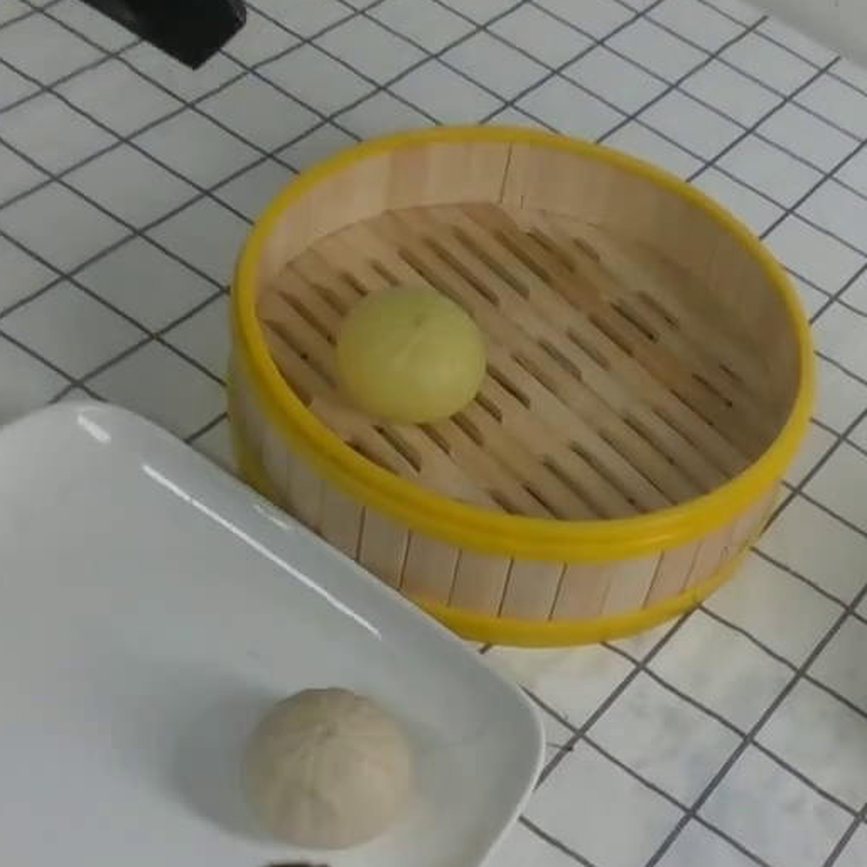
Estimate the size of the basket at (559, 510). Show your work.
True span: about 22.5 cm
Edge pixels: (275, 199), (755, 536)
Span in pixels = sqrt((755 - 275)^2 + (536 - 199)^2) = 586 px
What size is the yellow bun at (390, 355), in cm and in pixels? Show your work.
True span: about 5.5 cm
Edge pixels: (336, 355), (484, 355)
Span in pixels = 484 - 336 = 148 px
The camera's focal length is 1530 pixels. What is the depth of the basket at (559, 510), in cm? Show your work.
Distance from the camera = focal length * true span / span in pixels = 1530 * 22.5 / 586 = 58.7 cm
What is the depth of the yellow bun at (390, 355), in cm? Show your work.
Distance from the camera = focal length * true span / span in pixels = 1530 * 5.5 / 148 = 56.9 cm
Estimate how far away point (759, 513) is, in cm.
56.9
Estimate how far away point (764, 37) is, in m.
0.847
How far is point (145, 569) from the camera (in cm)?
53.9
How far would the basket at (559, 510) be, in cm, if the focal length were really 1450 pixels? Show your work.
Distance from the camera = focal length * true span / span in pixels = 1450 * 22.5 / 586 = 55.7 cm
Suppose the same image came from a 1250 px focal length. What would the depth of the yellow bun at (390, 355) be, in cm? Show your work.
Distance from the camera = focal length * true span / span in pixels = 1250 * 5.5 / 148 = 46.5 cm
